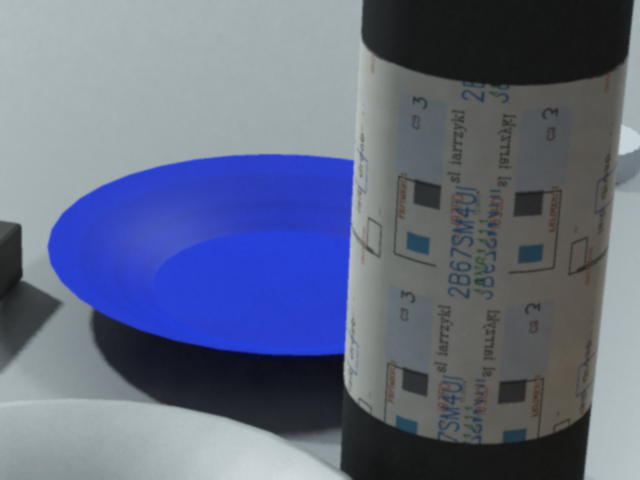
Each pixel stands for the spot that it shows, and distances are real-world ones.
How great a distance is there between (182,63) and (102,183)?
15.3 cm

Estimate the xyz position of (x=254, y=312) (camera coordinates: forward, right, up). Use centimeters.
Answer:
(75.2, -2.4, -2.6)

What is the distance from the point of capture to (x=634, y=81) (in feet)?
3.295

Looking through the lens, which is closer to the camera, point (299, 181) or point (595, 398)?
point (595, 398)

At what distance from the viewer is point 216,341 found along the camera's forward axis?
71.8cm

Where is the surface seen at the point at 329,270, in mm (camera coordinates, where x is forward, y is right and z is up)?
(787, 4, -12)

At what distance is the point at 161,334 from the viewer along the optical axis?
0.695 m

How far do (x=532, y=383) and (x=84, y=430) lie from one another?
14.2cm

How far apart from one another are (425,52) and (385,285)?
2.88 inches

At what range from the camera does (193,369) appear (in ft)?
2.358

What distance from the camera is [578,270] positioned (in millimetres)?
588

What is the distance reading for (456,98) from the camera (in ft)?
1.830

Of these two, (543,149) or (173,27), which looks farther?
(173,27)

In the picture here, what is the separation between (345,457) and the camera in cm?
63.5

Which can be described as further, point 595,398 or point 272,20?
point 272,20

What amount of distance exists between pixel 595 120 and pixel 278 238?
26.1 centimetres

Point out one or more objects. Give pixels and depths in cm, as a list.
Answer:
- plate (219, 253): 79.7 cm

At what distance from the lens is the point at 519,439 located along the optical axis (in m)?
0.601
